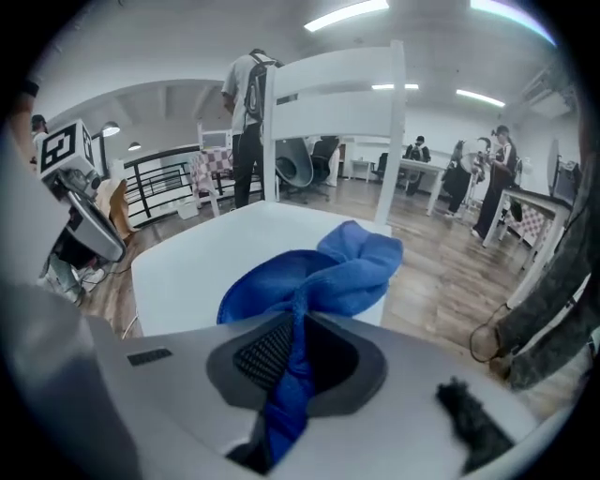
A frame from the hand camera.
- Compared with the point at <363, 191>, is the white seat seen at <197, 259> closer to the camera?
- Yes.
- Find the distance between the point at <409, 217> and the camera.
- About 161.9 cm.
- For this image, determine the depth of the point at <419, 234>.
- About 118.5 cm.
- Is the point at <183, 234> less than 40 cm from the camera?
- Yes.
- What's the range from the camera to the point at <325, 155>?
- About 195.5 cm.
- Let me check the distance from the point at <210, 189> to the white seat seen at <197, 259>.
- About 141.4 cm.
